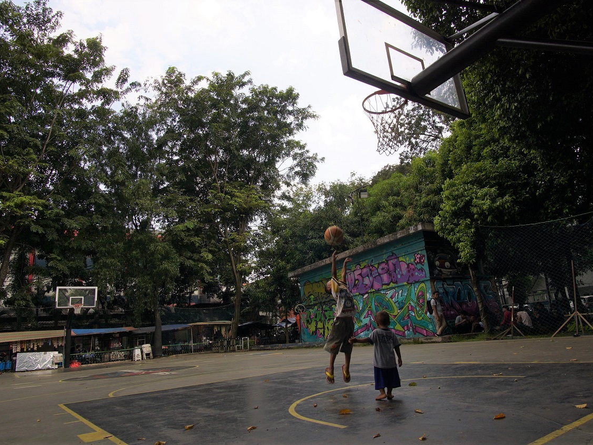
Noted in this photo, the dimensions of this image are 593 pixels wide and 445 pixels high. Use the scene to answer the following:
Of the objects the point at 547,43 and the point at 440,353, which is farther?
the point at 440,353

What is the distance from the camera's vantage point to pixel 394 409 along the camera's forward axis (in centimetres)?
435

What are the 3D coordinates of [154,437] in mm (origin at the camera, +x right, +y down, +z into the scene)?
(-1362, 2085, 4181)

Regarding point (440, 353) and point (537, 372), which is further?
point (440, 353)

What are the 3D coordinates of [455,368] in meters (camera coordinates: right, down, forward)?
(2.78, 2.54, 7.15)

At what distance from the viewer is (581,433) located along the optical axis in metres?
2.95

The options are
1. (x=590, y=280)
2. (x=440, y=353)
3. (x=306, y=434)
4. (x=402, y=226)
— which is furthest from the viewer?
(x=402, y=226)

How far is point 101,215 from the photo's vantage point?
27388 millimetres

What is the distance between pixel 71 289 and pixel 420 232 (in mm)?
18350

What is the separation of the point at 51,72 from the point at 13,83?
2.20 meters

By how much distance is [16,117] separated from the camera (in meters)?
23.6

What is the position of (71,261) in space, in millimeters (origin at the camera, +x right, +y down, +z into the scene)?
(-13380, 2341, 26225)

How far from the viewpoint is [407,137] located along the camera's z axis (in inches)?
346

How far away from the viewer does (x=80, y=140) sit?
86.0 feet

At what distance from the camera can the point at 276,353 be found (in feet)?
65.5

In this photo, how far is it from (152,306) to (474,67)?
24.9m

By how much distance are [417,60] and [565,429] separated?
4819 millimetres

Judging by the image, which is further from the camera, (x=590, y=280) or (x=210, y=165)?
(x=210, y=165)

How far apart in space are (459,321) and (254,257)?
17.9 meters

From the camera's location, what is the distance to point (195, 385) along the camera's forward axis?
8438mm

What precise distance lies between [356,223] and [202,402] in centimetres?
2246

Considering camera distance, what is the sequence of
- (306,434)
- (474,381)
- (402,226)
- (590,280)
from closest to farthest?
(306,434) → (474,381) → (590,280) → (402,226)

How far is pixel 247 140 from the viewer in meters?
32.2
